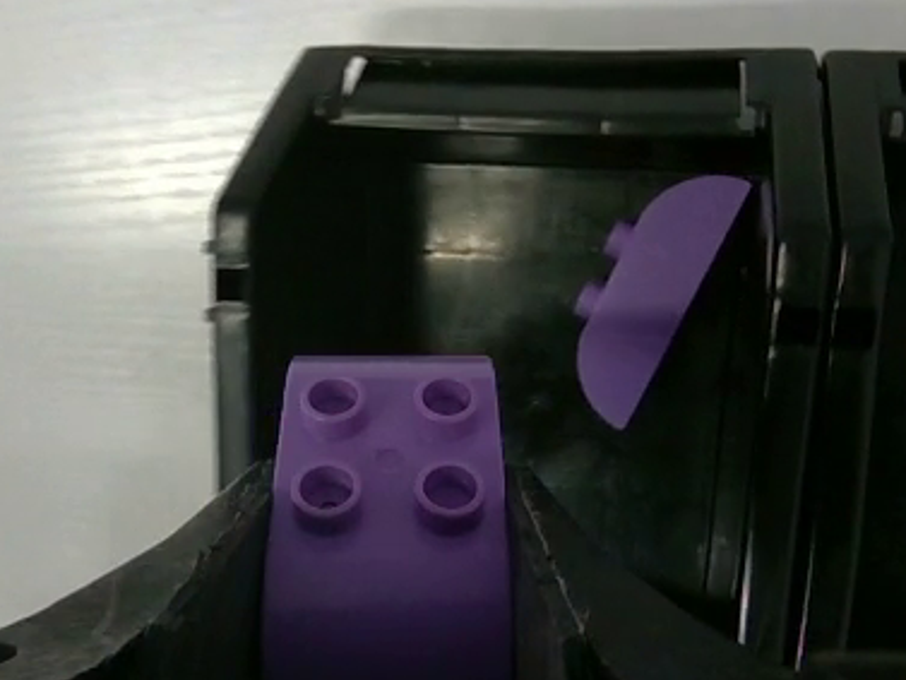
depth at the purple brick:
11.9 cm
side offset from the jaws to the tray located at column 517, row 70:
2.5 cm right
